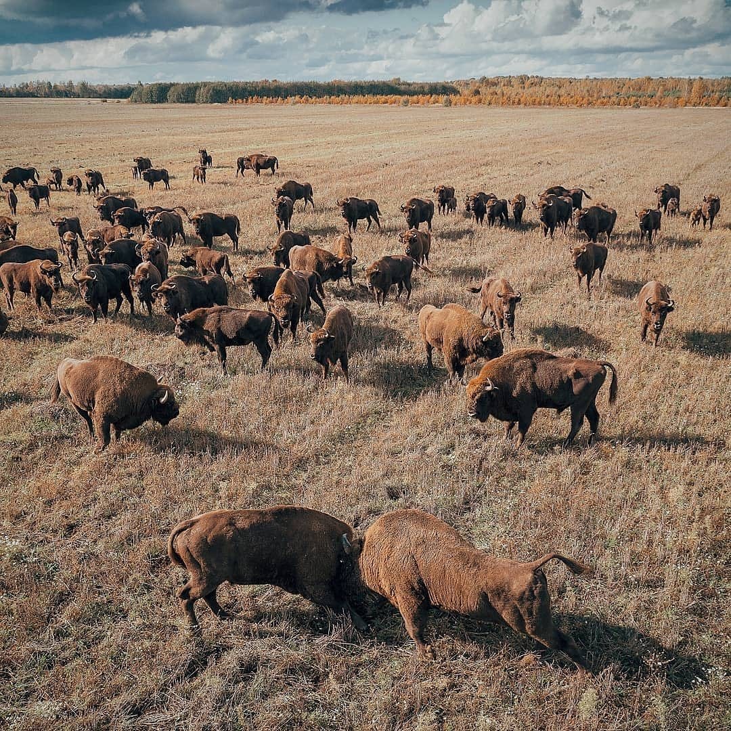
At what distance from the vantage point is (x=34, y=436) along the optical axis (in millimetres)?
8797

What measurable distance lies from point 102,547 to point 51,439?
3.14 meters

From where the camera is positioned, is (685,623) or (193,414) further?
(193,414)

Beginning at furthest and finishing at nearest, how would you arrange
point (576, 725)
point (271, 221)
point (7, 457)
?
point (271, 221)
point (7, 457)
point (576, 725)

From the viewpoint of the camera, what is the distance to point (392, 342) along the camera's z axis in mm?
12500

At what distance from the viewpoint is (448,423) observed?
9.14 meters

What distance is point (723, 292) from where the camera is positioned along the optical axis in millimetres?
14789

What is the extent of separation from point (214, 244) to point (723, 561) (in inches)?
747

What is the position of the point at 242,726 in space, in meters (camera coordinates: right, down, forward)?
(-1.04, 3.05, 4.52)

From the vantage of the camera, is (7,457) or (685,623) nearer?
(685,623)

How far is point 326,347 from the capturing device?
34.2 ft

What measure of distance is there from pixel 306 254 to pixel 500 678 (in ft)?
40.0

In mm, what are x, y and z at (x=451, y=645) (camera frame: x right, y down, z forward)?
(836, 2733, 5230)

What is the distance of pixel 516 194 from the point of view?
28.0 m

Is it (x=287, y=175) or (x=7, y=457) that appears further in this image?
(x=287, y=175)

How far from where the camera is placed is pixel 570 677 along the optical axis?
484 cm

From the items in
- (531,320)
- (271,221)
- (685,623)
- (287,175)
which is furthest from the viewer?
(287,175)

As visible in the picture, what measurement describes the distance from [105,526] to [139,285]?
8.22 meters

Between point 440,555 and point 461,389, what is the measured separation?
5436 millimetres

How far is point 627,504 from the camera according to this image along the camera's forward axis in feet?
23.2

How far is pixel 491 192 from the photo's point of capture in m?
28.6

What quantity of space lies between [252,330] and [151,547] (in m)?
5.29

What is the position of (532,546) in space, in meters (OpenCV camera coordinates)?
(1.98, 2.15, 6.37)
